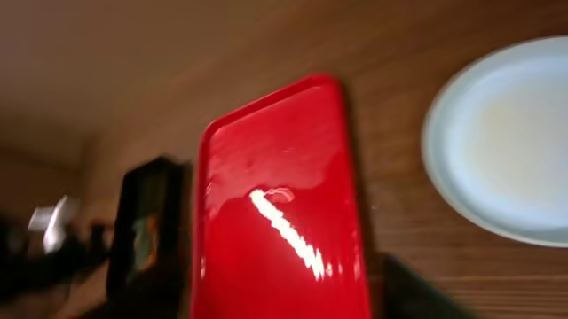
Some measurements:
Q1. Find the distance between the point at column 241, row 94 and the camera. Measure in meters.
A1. About 0.561 meters

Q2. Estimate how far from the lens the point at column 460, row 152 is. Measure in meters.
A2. About 0.308 meters

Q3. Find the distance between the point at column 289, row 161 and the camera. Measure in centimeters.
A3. About 43.9 centimeters

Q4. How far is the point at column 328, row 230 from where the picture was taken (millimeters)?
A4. About 371 millimeters

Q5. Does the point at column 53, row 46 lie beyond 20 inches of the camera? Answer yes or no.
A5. Yes

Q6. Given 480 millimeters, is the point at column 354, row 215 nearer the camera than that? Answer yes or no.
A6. Yes

